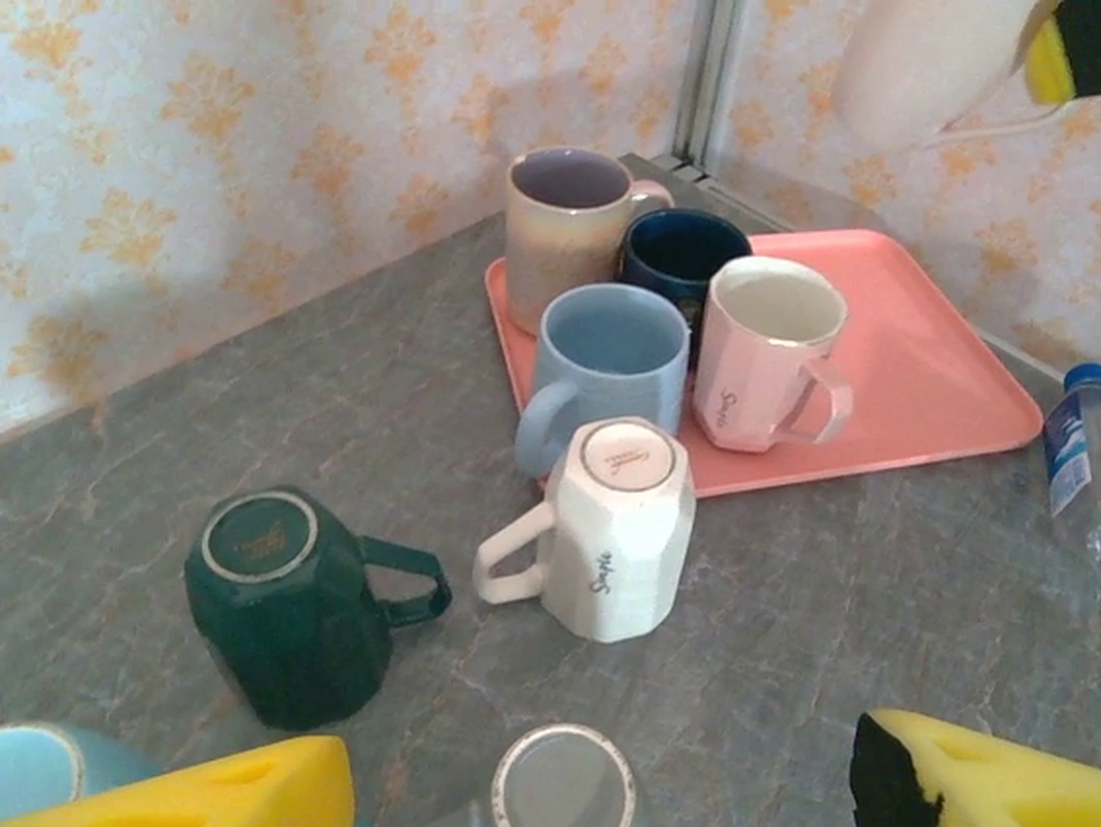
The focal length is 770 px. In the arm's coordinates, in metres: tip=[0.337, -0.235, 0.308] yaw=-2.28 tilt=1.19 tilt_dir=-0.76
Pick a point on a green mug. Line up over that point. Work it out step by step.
Green mug: at (288, 623)
Spot straight below the gripper: below the picture
Gap right in the picture ≈ -0.111 m
Gap up in the picture ≈ 0.129 m
Picture right, in the arm's axes = (cos(yaw), sin(yaw)) = (cos(-2.28), sin(-2.28)) = (-0.651, -0.759)
Picture up, in the arm's axes = (-sin(yaw), cos(yaw)) = (0.759, -0.651)
Move = gap right · picture right + gap up · picture up = -0.111 · (-0.651, -0.759) + 0.129 · (0.759, -0.651) = (0.170, 0.000) m
Target = tip + move = (0.337, -0.235) + (0.170, 0.000) = (0.507, -0.235) m
Distance to move = √(0.170² + 0.000²) = 0.170 m
Lined up to begin with (within 0.02 m)? 0.170 ≥ 0.02, so no
